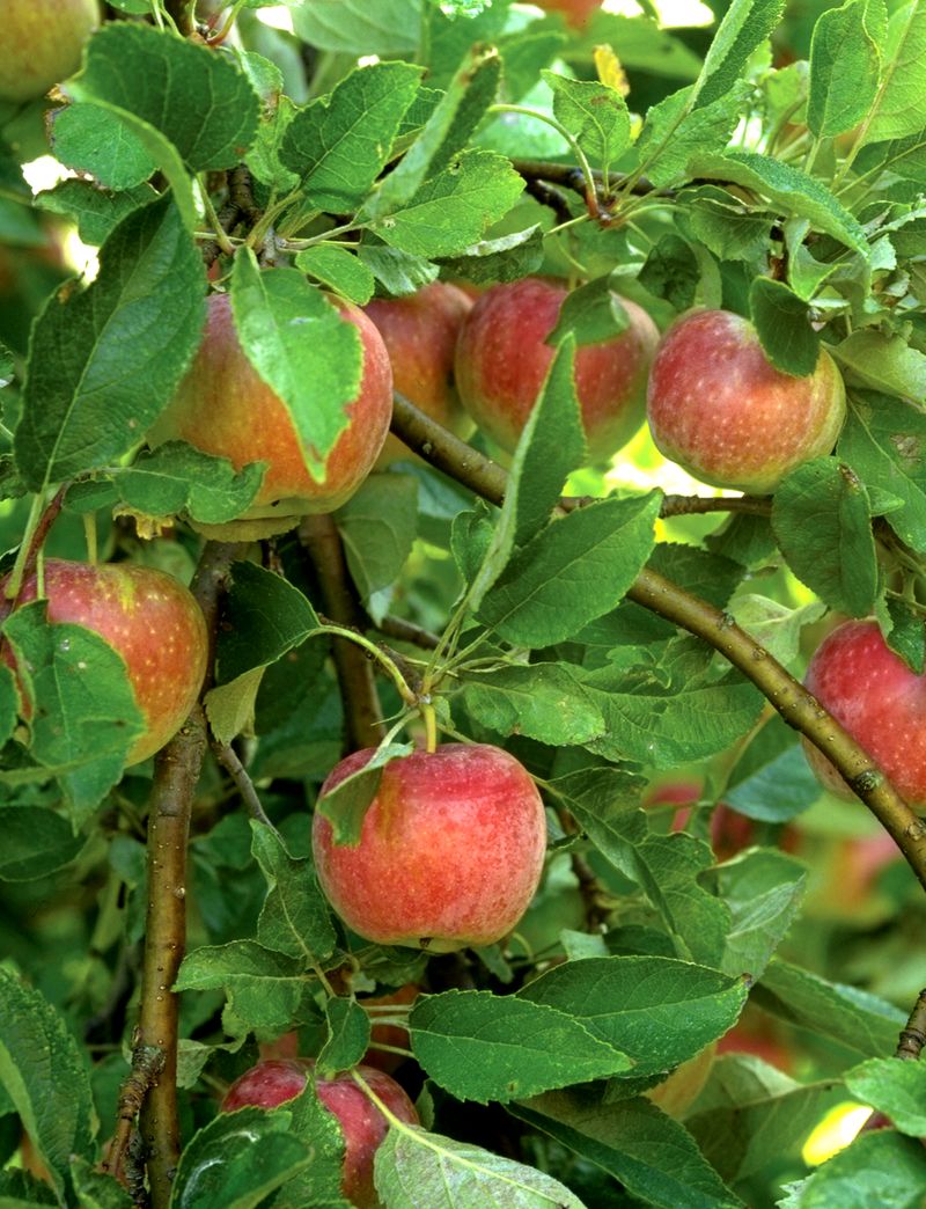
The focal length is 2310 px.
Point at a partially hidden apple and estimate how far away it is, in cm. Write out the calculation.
Location: (270, 430)
Edge pixels: (175, 393), (374, 459)
Apparent size = √((374 − 175)² + (459 − 393)²) = 210 px
Real size ≈ 6.6 cm
Depth = focal length × real size ÷ apparent size = 2310 × 6.6 ÷ 210 = 72.6 cm
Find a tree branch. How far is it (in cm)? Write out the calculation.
Location: (343, 649)
Edge pixels: (318, 518), (369, 745)
Apparent size = √((369 − 318)² + (745 − 518)²) = 233 px
Real size ≈ 9.5 cm
Depth = focal length × real size ÷ apparent size = 2310 × 9.5 ÷ 233 = 94.2 cm
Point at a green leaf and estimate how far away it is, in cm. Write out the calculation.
Location: (110, 350)
Edge pixels: (35, 490), (178, 214)
Apparent size = √((178 − 35)² + (490 − 214)²) = 311 px
Real size ≈ 8.8 cm
Depth = focal length × real size ÷ apparent size = 2310 × 8.8 ÷ 311 = 65.4 cm
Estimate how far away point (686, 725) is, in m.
0.774
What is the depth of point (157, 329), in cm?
65.1
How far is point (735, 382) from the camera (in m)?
0.779
